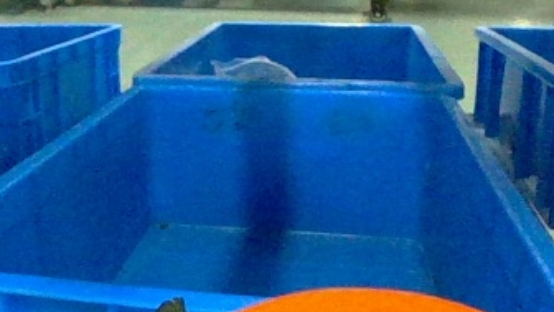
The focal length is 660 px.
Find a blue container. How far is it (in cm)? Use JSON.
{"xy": [328, 55], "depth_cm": 108.7}
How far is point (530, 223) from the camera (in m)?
0.361
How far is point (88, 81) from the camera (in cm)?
102.8
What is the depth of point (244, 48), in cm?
110.3
